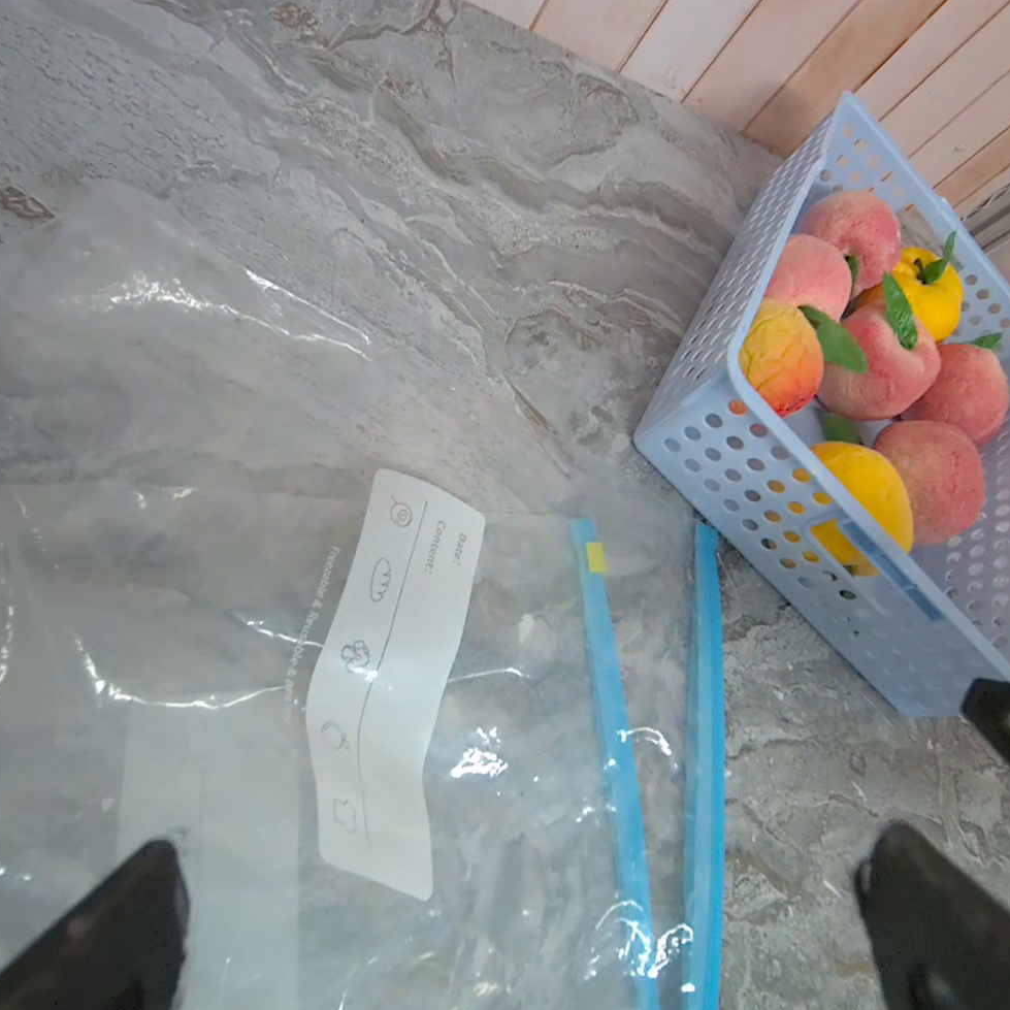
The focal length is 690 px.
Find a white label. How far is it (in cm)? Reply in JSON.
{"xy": [404, 599], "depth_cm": 27.4}
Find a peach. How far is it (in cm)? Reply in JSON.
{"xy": [934, 458], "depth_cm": 41.6}
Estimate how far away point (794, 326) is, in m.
0.373
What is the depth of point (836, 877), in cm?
33.7
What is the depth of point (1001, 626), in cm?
38.6
